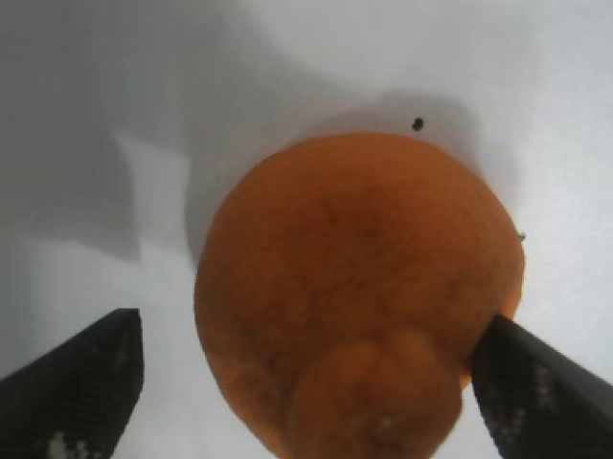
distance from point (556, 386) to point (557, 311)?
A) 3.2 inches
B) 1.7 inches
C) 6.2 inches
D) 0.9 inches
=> A
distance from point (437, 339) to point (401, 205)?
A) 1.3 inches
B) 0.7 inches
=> A
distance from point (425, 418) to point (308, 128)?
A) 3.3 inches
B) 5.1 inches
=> A
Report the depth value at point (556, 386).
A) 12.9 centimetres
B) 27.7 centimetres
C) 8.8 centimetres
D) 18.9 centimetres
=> C
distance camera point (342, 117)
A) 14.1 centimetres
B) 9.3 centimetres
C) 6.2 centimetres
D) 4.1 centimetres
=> A
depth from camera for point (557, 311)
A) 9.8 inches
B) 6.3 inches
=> B
